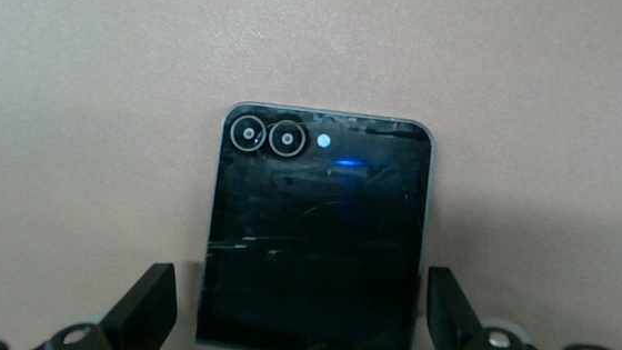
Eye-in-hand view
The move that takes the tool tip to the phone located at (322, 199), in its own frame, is 7 millimetres right, 35 millimetres up and 16 millimetres back.
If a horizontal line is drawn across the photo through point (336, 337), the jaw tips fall above it.
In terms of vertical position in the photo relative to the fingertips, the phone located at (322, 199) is further up.
